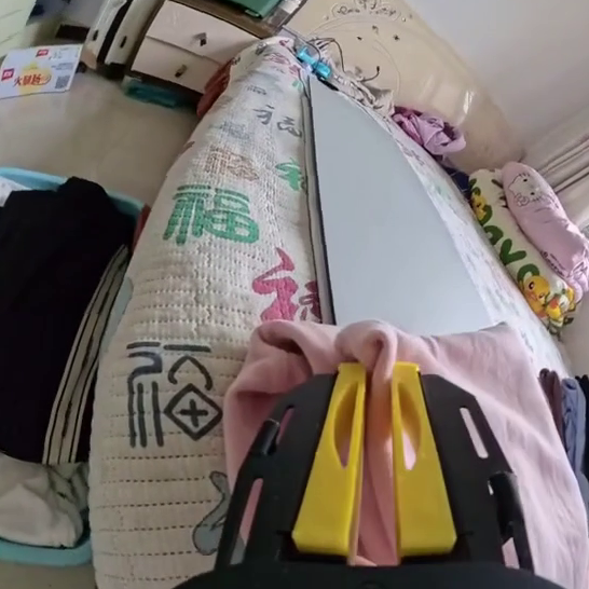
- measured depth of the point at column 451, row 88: 177.6 centimetres.
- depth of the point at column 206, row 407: 20.4 centimetres.
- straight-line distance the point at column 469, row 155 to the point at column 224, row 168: 238.9 centimetres.
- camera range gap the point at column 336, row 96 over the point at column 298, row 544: 110.2 centimetres.
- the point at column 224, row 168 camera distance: 42.9 centimetres.
